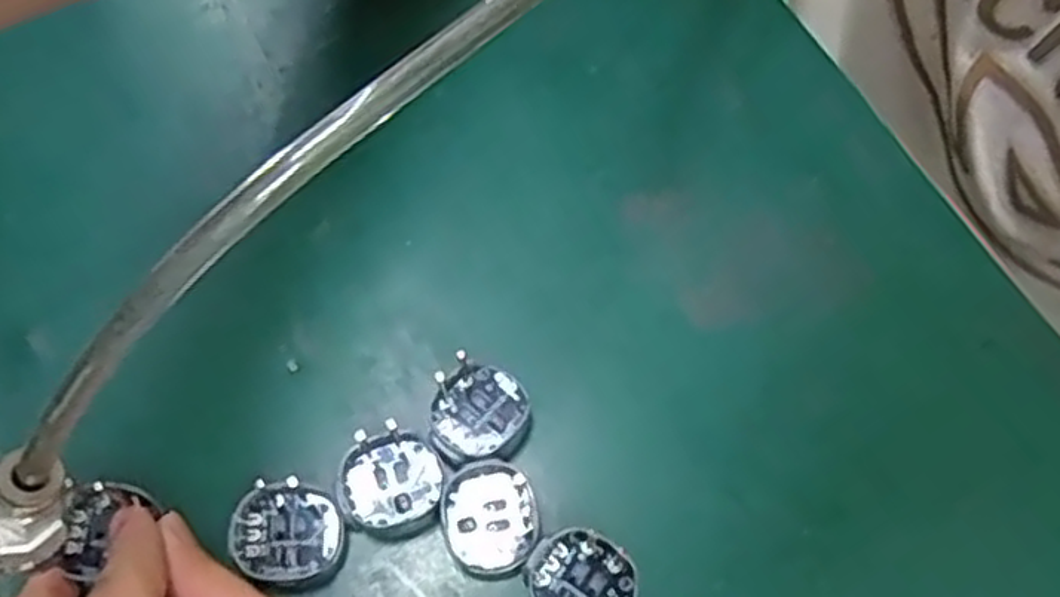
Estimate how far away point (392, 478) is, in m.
0.252
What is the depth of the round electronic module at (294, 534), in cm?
24.8
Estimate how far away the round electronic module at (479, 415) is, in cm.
26.4
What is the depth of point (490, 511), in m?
0.246
